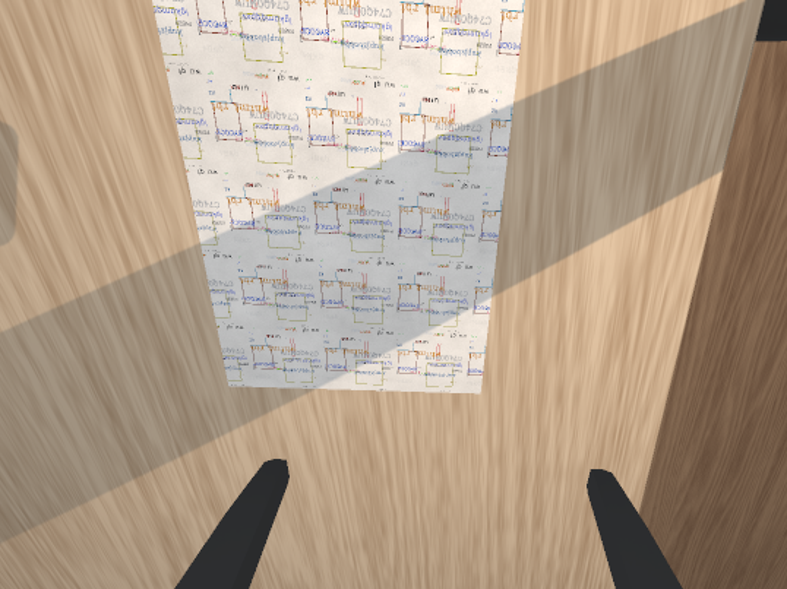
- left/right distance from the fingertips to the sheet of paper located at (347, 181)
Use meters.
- Left 0.068 m.
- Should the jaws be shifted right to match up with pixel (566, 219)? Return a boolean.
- True
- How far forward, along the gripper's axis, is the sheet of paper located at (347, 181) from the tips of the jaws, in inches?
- 10.2 in.
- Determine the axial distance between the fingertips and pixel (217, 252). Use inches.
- 10.0 in.
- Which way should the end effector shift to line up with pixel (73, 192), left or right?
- Left.
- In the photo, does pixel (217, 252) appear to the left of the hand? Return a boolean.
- True
